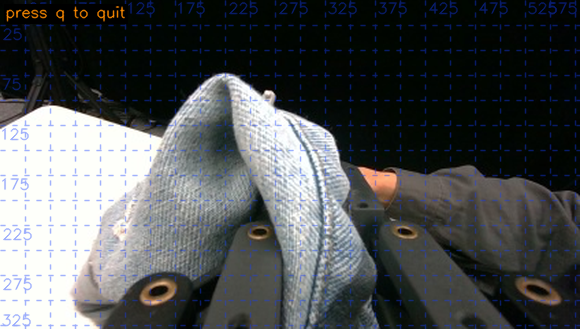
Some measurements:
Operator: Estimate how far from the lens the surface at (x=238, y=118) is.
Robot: 3 inches
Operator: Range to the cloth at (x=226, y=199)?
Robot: 3 inches
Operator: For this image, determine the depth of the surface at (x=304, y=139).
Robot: 3 inches
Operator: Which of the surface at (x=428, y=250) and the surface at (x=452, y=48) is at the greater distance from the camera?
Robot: the surface at (x=452, y=48)
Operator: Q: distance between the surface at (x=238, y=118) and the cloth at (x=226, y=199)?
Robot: 1 inch
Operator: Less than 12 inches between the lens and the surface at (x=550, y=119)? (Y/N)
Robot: N
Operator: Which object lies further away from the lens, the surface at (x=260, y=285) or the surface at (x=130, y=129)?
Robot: the surface at (x=130, y=129)
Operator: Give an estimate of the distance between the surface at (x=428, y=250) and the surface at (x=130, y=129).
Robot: 25 inches
